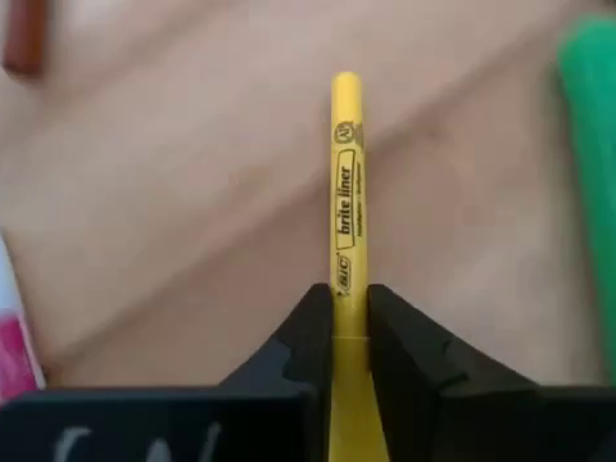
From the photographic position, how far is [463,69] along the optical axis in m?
0.122

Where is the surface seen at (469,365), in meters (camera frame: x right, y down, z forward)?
(0.025, 0.021, 0.064)

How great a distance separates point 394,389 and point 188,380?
53 millimetres

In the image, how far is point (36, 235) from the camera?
0.373ft

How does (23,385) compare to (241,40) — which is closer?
(23,385)

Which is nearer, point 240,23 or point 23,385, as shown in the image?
point 23,385

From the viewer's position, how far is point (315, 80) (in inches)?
4.84

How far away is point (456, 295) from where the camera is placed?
0.345ft

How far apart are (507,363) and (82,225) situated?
117 millimetres

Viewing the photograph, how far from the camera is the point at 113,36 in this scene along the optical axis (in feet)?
0.425

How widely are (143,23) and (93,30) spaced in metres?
0.016

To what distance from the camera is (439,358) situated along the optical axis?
0.066m

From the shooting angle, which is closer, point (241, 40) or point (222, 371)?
point (222, 371)

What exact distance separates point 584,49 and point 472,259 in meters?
0.068

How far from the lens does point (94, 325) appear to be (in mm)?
107

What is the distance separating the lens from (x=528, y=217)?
11.0 centimetres

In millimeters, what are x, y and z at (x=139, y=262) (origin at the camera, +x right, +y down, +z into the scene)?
(-45, 8, 111)
